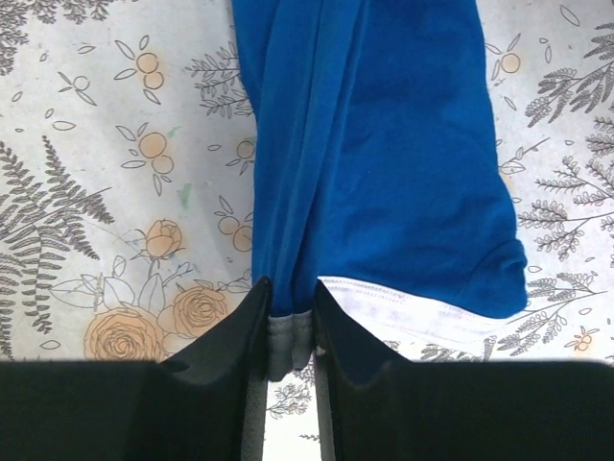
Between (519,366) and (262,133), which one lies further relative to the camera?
(262,133)

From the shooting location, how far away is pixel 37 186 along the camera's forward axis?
188 millimetres

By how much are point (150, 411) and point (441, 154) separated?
0.18 metres

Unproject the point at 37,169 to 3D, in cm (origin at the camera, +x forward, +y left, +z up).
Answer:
(18.7, 12.5, 2.8)

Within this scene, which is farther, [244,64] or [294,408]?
[294,408]

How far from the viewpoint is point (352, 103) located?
190mm

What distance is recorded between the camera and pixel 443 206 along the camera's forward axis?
0.653ft

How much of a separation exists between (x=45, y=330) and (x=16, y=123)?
9.8 centimetres

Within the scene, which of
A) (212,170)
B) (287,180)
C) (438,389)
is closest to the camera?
(438,389)

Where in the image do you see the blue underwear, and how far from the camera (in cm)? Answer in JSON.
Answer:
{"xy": [389, 144], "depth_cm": 19.4}

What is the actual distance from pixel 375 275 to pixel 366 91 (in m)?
0.09

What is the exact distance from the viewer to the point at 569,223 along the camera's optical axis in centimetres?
20.8

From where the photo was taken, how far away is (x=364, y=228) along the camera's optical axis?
0.20 meters

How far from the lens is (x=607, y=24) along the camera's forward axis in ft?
0.65

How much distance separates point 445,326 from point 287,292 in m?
0.11

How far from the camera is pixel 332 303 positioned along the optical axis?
0.389 ft

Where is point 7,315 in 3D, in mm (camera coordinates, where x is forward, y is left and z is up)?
(194, 145, -41)

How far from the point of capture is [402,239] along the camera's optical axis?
0.657 feet
